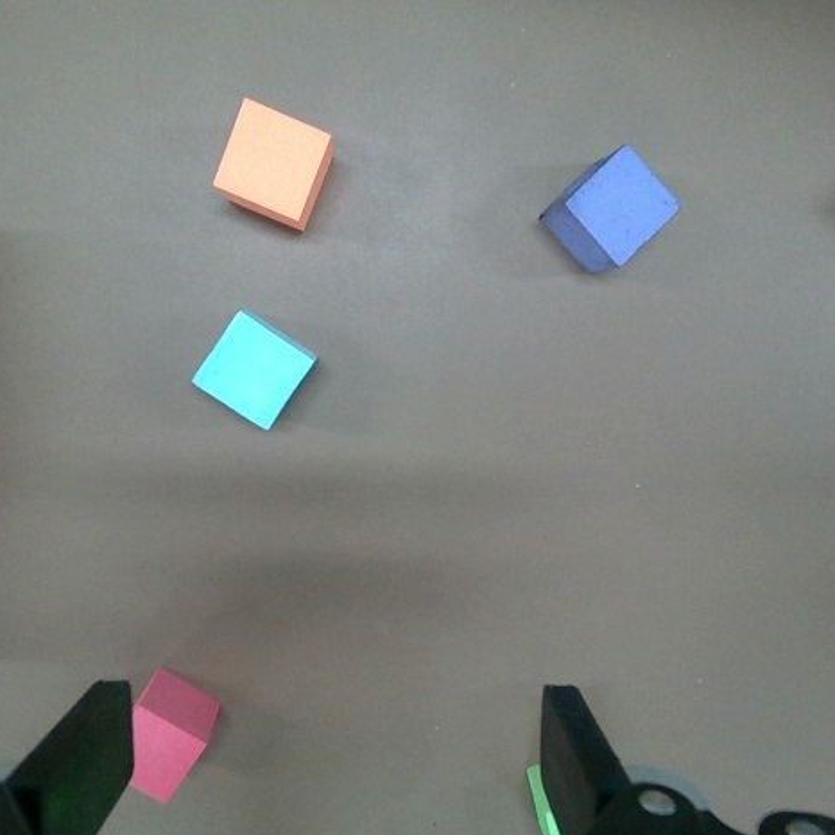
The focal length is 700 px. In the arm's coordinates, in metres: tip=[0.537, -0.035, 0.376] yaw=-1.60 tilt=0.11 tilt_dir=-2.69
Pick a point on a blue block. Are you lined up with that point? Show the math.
Blue block: pixel (253, 371)
Going straight down, the gripper lands at: (345, 426)
Error right in the picture ~ -0.060 m
Error up in the picture ~ 0.049 m
Picture right, in the arm's axes = (cos(yaw), sin(yaw)) = (cos(-1.60), sin(-1.60)) = (-0.029, -1.000)
Picture up, in the arm's axes = (-sin(yaw), cos(yaw)) = (1.000, -0.029)
Move = error right * picture right + error up * picture up = -0.060 * (-0.029, -1.000) + 0.049 * (1.000, -0.029) = (0.051, 0.059) m
Target = tip + move = (0.537, -0.035) + (0.051, 0.059) = (0.588, 0.024) m
Length of the move = sqrt(0.051**2 + 0.059**2) = 0.078 m
Lined up (within 0.02 m)? 0.078 >= 0.02, so no
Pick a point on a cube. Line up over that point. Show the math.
Cube: pixel (619, 205)
Going straight down, the gripper lands at: (345, 426)
Error right in the picture ~ 0.189 m
Error up in the picture ~ 0.157 m
Picture right, in the arm's axes = (cos(yaw), sin(yaw)) = (cos(-1.60), sin(-1.60)) = (-0.029, -1.000)
Picture up, in the arm's axes = (-sin(yaw), cos(yaw)) = (1.000, -0.029)
Move = error right * picture right + error up * picture up = 0.189 * (-0.029, -1.000) + 0.157 * (1.000, -0.029) = (0.152, -0.194) m
Target = tip + move = (0.537, -0.035) + (0.152, -0.194) = (0.689, -0.229) m
Length of the move = sqrt(0.152**2 + (-0.194)**2) = 0.246 m
Lined up already (within 0.02 m)? 0.246 >= 0.02, so no
